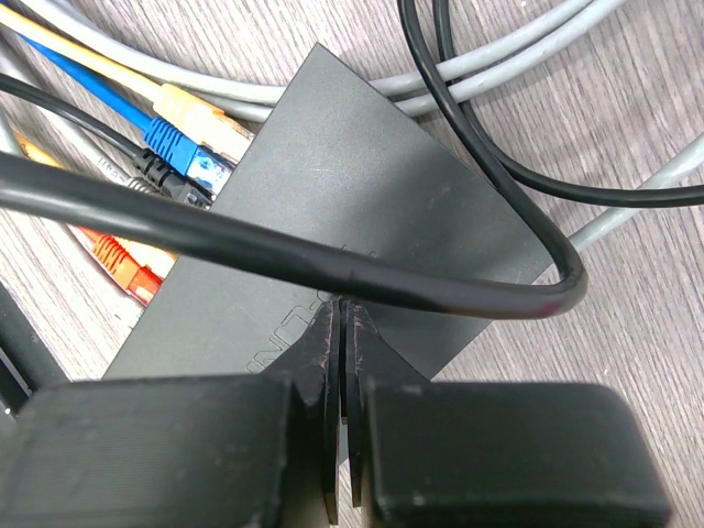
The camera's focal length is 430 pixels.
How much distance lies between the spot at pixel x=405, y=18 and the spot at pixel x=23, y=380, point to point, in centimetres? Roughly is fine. approx. 26cm
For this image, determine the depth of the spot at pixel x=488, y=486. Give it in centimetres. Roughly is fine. approx. 3cm
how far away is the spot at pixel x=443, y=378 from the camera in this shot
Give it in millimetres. approx. 189mm
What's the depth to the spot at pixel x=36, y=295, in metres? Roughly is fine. approx. 0.20m
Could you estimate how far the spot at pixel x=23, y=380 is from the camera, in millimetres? approx. 232mm
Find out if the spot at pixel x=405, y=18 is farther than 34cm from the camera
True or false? false
